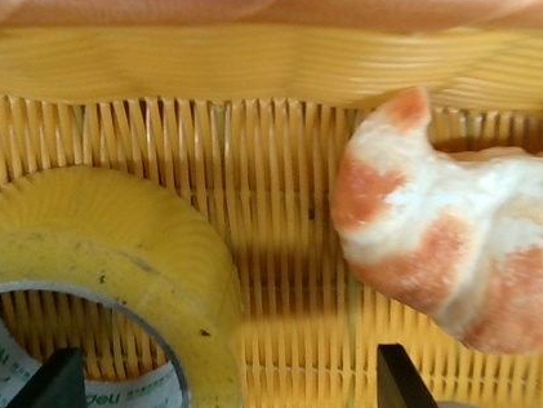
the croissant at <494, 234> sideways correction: right by 7 centimeters
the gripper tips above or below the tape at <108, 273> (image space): below
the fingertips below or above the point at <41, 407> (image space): above
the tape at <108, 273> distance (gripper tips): 5 centimeters
